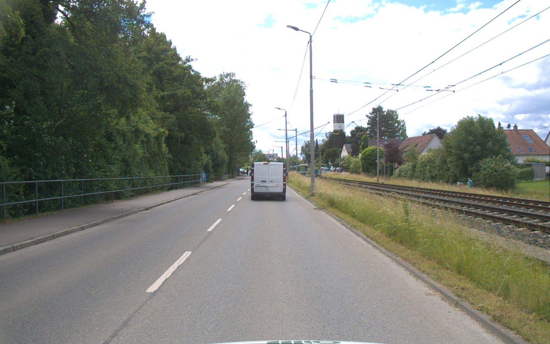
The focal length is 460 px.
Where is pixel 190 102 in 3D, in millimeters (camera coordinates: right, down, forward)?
(-8342, -5998, 43516)

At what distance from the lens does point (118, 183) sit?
24.7 meters

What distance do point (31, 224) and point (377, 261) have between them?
1058 cm

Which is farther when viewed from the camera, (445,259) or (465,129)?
(465,129)

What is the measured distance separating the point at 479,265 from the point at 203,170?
189ft

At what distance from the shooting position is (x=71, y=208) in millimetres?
19143

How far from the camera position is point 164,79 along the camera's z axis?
47.0 metres

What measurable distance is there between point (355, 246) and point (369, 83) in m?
17.9

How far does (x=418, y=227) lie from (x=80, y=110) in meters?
18.9

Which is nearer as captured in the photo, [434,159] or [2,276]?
[2,276]

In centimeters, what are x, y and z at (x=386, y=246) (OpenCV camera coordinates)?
(217, 150, 942)

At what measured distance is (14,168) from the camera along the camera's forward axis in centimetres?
1583

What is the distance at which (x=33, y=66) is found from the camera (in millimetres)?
16387

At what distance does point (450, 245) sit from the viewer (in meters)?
7.60

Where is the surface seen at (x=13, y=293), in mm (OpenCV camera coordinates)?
(-3507, 1558, 6085)

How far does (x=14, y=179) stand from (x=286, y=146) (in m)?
43.3

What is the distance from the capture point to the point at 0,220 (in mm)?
13639

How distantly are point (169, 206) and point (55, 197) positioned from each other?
5683 millimetres

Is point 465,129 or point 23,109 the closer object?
point 23,109

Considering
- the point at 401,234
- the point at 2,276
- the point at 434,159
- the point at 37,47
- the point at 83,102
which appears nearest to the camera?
the point at 2,276

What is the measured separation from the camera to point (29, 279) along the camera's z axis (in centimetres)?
701

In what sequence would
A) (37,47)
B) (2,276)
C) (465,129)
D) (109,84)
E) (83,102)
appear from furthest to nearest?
(465,129), (83,102), (109,84), (37,47), (2,276)

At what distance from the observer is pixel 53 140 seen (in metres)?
17.0
